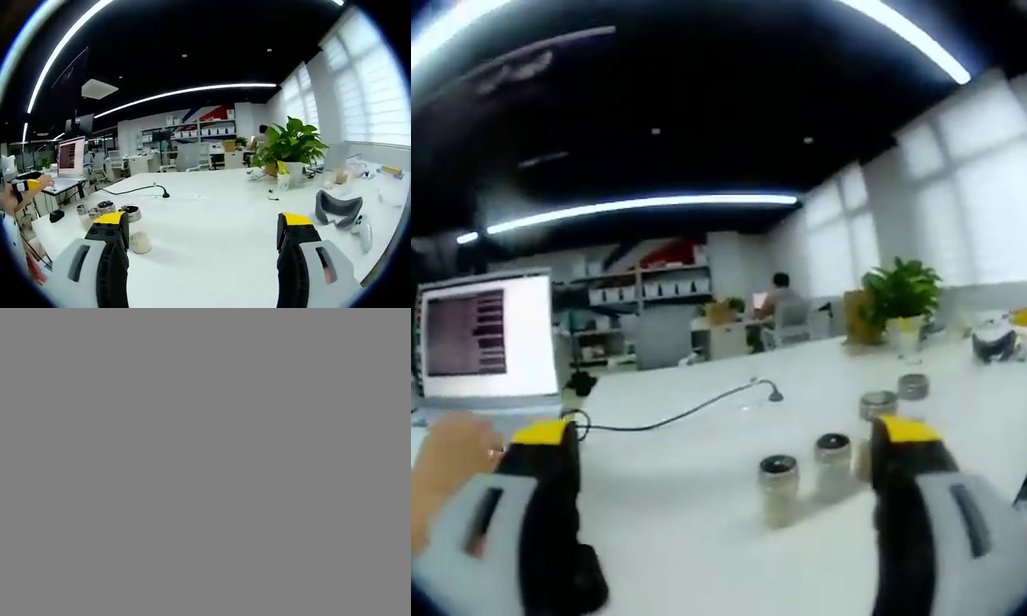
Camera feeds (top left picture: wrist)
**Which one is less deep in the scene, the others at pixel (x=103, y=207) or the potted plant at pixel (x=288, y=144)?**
The others

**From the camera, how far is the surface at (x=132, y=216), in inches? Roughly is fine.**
10 inches

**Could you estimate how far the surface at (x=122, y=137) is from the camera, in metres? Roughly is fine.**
5.04 metres

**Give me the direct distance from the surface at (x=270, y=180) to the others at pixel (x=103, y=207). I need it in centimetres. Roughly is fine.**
83 centimetres

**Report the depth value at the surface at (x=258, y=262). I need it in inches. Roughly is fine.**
8 inches

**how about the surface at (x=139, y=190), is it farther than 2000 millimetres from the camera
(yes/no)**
No

